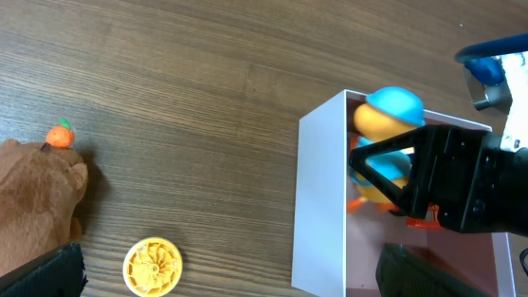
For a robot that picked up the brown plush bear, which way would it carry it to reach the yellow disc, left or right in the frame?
right
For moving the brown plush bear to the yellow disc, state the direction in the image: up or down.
down
